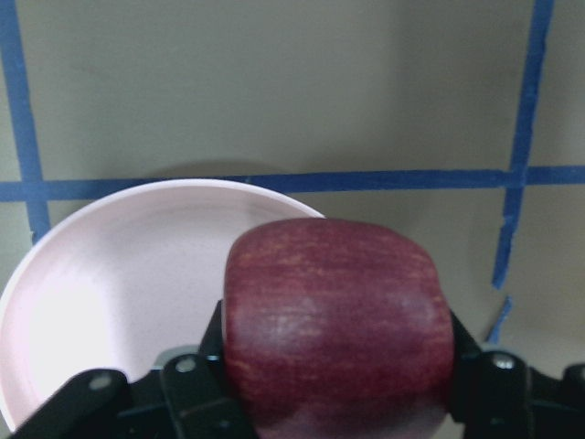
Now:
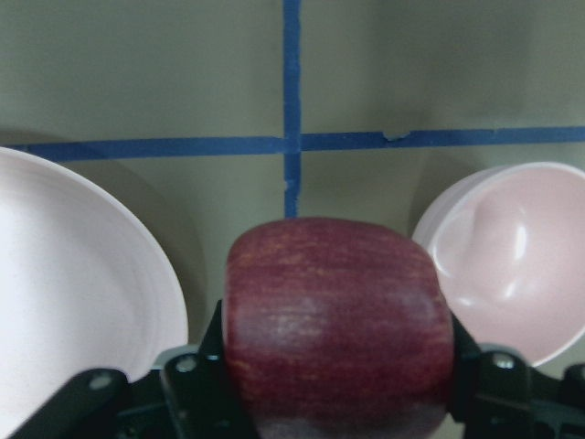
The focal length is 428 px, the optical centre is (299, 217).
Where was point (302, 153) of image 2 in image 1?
[525, 187]
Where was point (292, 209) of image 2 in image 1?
[507, 247]
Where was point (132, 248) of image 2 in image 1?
hidden
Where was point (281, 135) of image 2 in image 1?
[506, 168]
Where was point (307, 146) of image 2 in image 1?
[533, 180]
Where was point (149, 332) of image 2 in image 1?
hidden
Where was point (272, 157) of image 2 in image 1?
[493, 192]
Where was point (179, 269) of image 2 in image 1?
hidden
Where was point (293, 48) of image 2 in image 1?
[534, 75]
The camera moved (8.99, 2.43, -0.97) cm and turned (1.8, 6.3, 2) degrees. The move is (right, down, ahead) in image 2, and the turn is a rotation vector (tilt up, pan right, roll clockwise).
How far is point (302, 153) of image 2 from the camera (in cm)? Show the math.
Same point in image 1: (525, 187)
Lens distortion: small
With the camera's turn undone = (525, 187) rotated by (-1.8, -6.3, -2) degrees = (467, 195)
Disparity in x = 467 - 302 = 165 px
Pixels from centre = 467 - 299 = 168 px
Depth = (focal length * move right - pixels from centre * move ahead) / disparity = (428 * 8.99 - 168 * (-0.97)) / 165 = (3847.72 - (-162.96)) / 165 = 4010.68 / 165 = 24.3 cm
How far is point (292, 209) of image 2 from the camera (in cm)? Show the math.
Same point in image 1: (507, 247)
Lens distortion: small
With the camera's turn undone = (507, 247) rotated by (-1.8, -6.3, -2) degrees = (453, 253)
Disparity in x = 453 - 292 = 161 px
Pixels from centre = 453 - 299 = 154 px
Depth = (focal length * move right - pixels from centre * move ahead) / disparity = (428 * 8.99 - 154 * (-0.97)) / 161 = (3847.72 - (-149.38)) / 161 = 3997.1 / 161 = 24.8 cm
